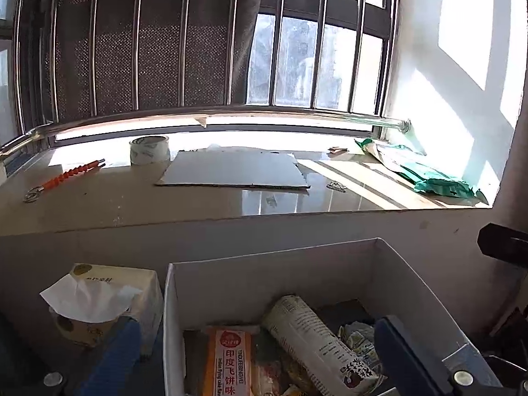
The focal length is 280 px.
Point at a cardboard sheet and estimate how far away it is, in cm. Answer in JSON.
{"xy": [233, 169], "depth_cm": 55.7}
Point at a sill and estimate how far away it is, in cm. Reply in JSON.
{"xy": [118, 203], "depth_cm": 42.2}
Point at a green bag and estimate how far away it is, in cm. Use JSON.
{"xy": [426, 175], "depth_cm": 56.4}
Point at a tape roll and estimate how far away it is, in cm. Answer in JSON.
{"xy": [149, 148], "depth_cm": 56.5}
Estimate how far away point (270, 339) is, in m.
0.35
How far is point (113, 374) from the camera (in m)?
0.08
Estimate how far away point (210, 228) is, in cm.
39.7
